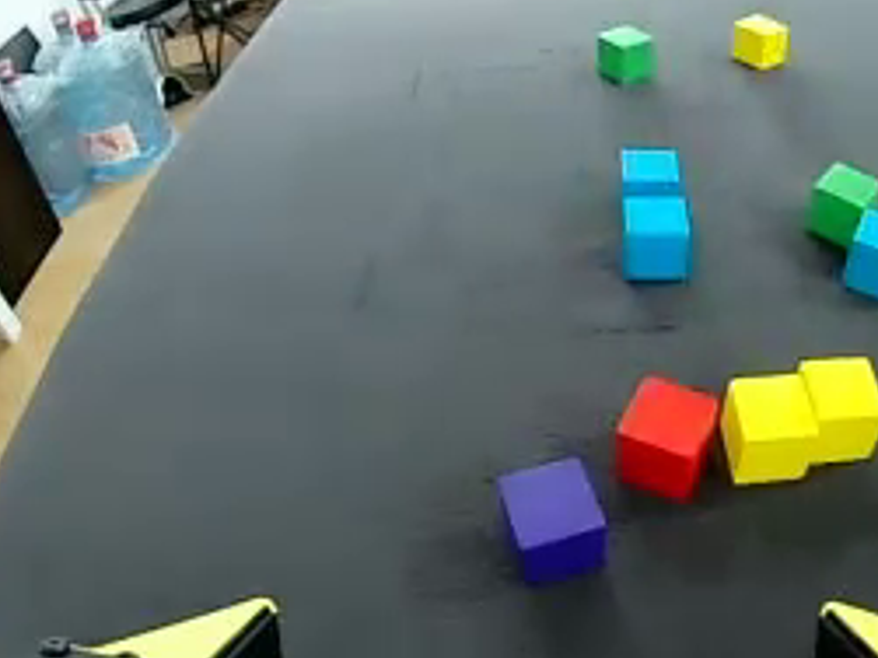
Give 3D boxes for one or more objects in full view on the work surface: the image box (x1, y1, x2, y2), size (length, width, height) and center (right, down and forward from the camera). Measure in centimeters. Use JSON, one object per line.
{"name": "purple cube", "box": [497, 458, 605, 584], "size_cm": [3.2, 3.1, 2.9], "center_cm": [4.0, 7.1, 25.3]}
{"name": "red cube", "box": [616, 378, 721, 500], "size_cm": [3.4, 3.2, 2.9], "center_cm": [8.7, 4.4, 26.8]}
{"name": "yellow cube", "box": [721, 374, 819, 486], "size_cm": [3.2, 3.2, 2.9], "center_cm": [12.5, 4.1, 26.3]}

